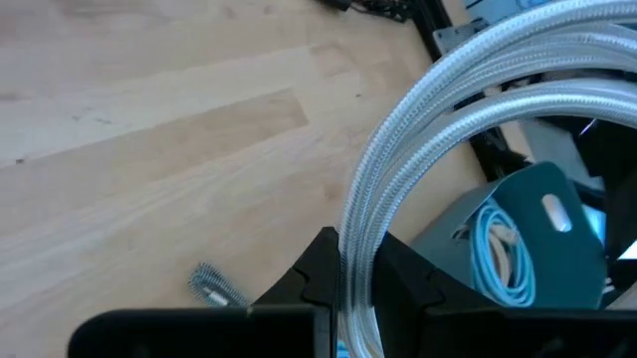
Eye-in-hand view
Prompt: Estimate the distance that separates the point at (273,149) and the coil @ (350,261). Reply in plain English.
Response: 276mm or so.

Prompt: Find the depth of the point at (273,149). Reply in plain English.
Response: Looks like 351mm.

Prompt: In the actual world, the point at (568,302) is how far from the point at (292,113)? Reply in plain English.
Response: About 448mm apart.

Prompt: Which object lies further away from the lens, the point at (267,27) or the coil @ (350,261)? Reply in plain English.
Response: The point at (267,27) is the more distant one.

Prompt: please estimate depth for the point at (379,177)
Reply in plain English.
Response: It's 84mm away.

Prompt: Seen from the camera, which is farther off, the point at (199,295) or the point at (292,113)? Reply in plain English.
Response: The point at (292,113) sits farther back.

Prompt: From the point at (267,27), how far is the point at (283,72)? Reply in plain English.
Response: Roughly 58mm.

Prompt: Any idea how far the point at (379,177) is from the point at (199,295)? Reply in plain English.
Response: I get 238mm.

